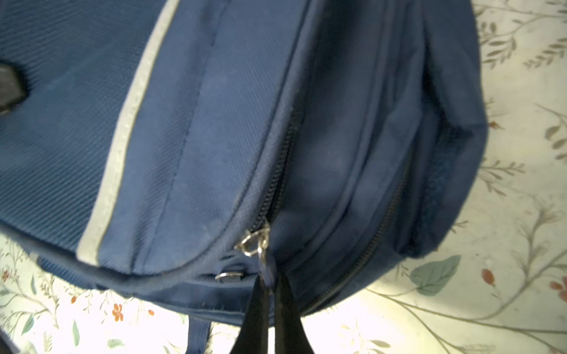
Query: please estimate depth for the point at (93, 301)
[mm] Return JSON.
Result: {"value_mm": 228}
Query: Find the real distance, not the image one, between the point at (483, 142) and the point at (51, 201). [mm] Return JSON.
Result: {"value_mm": 214}
Query: Please tell me whether the point at (148, 47) or the point at (446, 281) is farther from the camera. Return JSON.
Result: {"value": "point at (446, 281)"}
Query: depth from camera for the point at (51, 201)
[mm] Return JSON.
Result: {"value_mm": 72}
Query: I'd like to know the distance between the point at (93, 301) and the point at (52, 20). [mm] Return JSON.
Result: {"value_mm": 271}
Query: Out of the point at (175, 110) and the point at (483, 142), which one is the farther away? Return JSON.
Result: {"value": "point at (483, 142)"}
